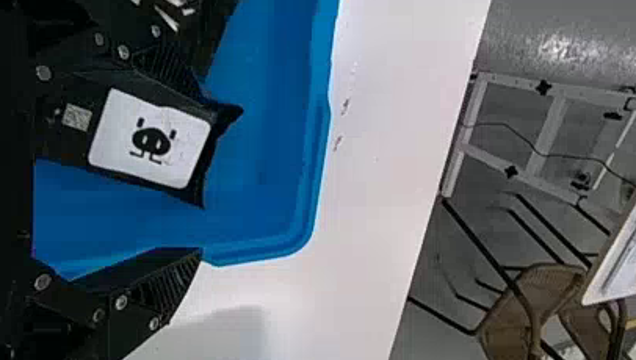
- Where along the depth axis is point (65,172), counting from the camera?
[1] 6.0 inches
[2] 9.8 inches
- 2
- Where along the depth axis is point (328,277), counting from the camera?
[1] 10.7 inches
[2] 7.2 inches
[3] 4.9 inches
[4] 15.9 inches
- 4
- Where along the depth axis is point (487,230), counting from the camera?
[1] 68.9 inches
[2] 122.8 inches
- 1
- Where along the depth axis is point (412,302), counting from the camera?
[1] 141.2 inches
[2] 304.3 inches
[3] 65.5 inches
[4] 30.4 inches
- 3
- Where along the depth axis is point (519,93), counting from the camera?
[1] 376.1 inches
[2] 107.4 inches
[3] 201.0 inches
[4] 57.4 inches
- 4
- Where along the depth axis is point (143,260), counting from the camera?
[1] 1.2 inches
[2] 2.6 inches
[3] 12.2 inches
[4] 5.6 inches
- 4
